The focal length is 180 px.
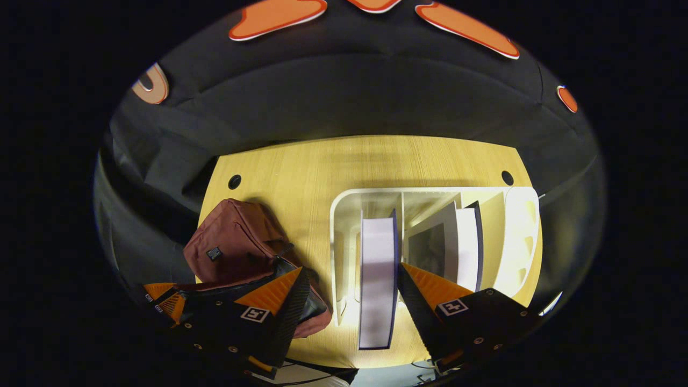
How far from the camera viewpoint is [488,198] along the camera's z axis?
20.3 centimetres

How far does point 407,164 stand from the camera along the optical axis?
40.1cm

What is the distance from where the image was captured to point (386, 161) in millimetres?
411

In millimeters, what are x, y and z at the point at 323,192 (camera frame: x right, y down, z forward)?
(-48, -14, 401)

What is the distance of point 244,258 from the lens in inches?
11.35

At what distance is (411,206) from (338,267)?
14.7 cm

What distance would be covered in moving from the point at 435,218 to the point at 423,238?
45 mm

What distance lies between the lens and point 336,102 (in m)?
0.265

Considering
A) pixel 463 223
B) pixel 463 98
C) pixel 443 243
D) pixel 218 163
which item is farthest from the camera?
pixel 218 163

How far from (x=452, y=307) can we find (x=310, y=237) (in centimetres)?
33.5

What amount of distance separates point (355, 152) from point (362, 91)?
20.9 centimetres

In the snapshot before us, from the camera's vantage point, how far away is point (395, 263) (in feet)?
0.434

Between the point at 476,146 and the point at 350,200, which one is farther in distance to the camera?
the point at 476,146

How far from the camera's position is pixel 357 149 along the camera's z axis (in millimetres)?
432

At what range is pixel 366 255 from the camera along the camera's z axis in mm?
137

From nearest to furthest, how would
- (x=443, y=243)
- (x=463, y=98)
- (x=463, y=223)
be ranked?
(x=463, y=223) → (x=443, y=243) → (x=463, y=98)

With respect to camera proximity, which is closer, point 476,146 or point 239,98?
point 239,98

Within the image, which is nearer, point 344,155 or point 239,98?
point 239,98

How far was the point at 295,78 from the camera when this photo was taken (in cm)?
19.4

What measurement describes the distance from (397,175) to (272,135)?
32.7 cm

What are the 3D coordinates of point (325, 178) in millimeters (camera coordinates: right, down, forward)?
(-44, -53, 414)

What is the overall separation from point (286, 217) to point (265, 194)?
9.8cm

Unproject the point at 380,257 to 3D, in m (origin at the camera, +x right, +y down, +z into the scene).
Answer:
(0.031, 0.057, 0.136)
